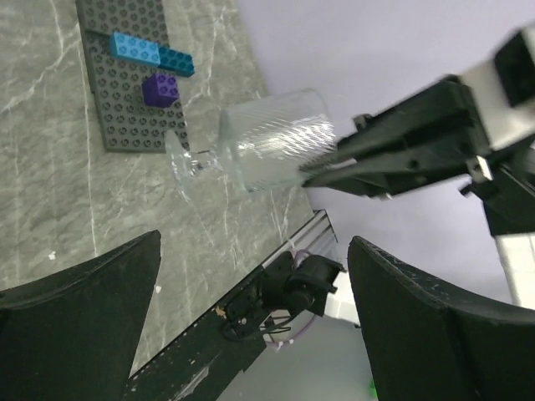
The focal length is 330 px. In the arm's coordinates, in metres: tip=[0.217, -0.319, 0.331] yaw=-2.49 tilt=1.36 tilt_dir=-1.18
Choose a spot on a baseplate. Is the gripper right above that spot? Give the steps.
Baseplate: at (132, 125)
Where the gripper would land: (34, 283)
Gap right in the image ≈ 0.060 m
Gap up in the image ≈ 0.214 m
Image right, in the arm's axes = (cos(yaw), sin(yaw)) = (cos(-2.49), sin(-2.49)) = (-0.795, -0.606)
Image up, in the arm's axes = (-sin(yaw), cos(yaw)) = (0.606, -0.795)
Move = gap right × image right + gap up × image up = 0.060 × (-0.795, -0.606) + 0.214 × (0.606, -0.795) = (0.082, -0.206) m
Goal = tip + move = (0.217, -0.319) + (0.082, -0.206) = (0.299, -0.525) m
Distance to move = √(0.082² + (-0.206)²) = 0.222 m
Lined up (within 0.02 m)? 0.222 ≥ 0.02, so no
